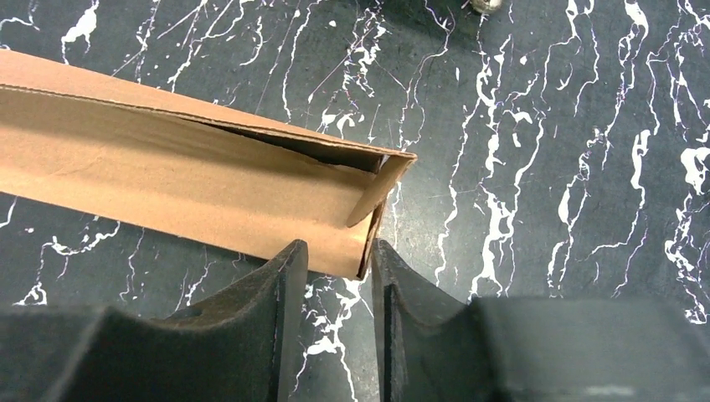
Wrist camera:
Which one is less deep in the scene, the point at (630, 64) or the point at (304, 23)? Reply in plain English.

The point at (304, 23).

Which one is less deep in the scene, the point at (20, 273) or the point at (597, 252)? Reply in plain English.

The point at (20, 273).

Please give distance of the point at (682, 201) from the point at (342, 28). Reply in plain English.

approx 12.3 inches

